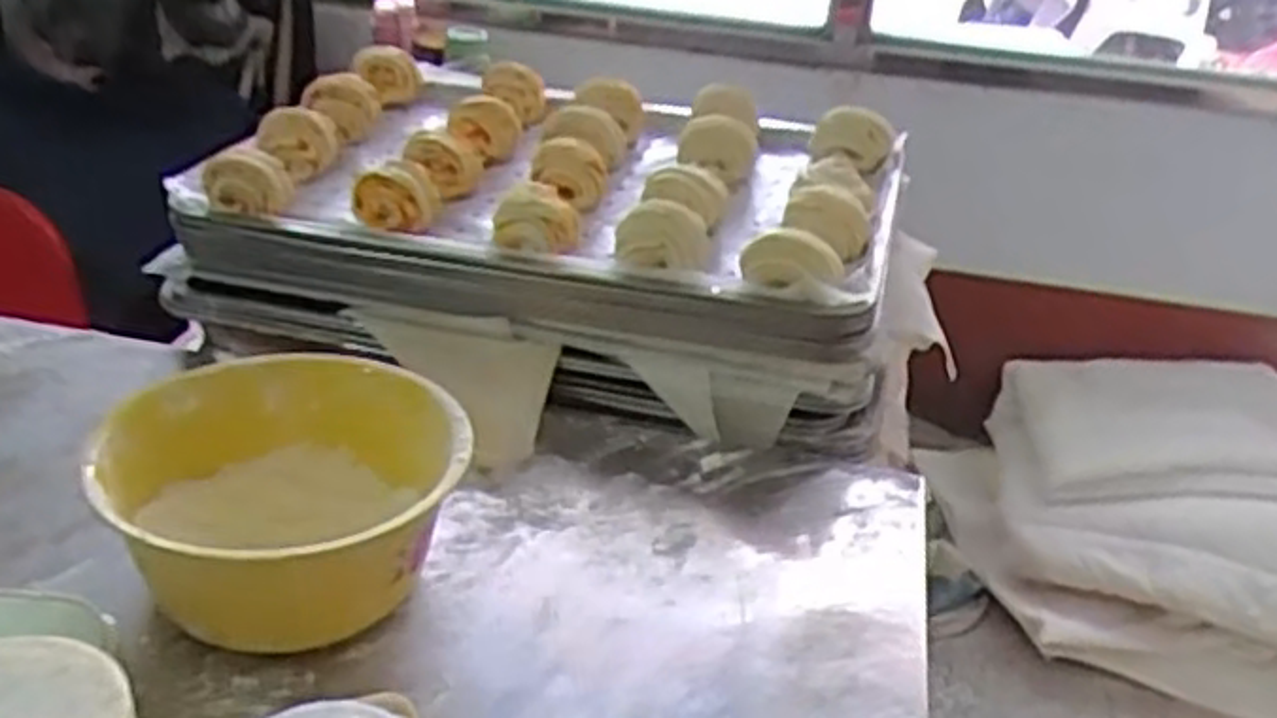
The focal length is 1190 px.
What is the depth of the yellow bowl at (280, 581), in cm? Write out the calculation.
Edges: (82, 466), (468, 466)
True size ≈ 22.5 cm
Size in pixels = 468 − 82 = 386 px
Distance = focal length × true size ÷ size in pixels = 1190 × 22.5 ÷ 386 = 69.4 cm
